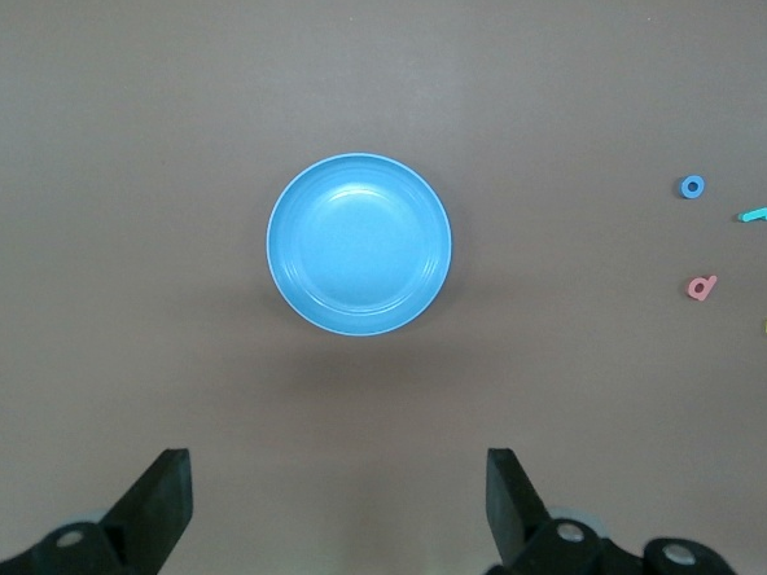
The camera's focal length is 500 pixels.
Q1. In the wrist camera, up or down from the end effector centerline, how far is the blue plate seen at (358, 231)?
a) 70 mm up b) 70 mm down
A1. a)

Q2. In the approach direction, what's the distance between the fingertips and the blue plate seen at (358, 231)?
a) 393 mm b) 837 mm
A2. a)

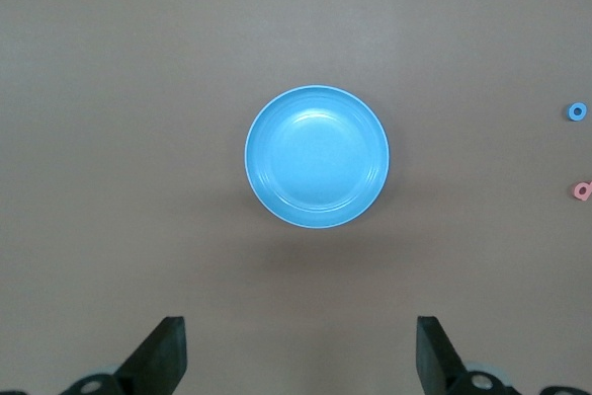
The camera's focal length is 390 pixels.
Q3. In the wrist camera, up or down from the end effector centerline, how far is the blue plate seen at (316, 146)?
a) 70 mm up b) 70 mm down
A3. a)

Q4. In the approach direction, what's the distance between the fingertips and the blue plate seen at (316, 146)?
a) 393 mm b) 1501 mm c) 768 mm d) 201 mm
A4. a)

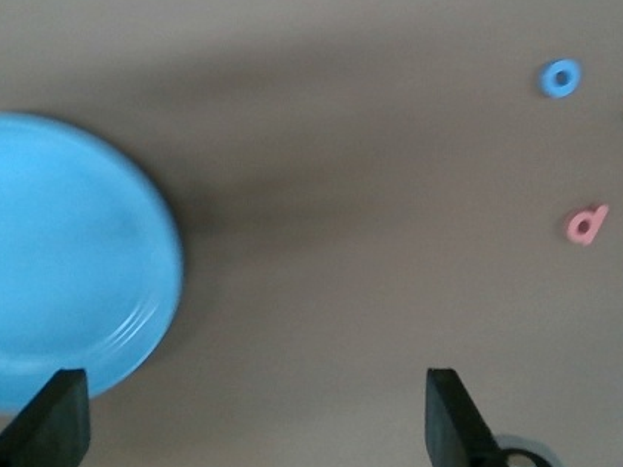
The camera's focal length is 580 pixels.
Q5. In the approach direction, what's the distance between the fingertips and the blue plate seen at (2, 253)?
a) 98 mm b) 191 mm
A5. b)

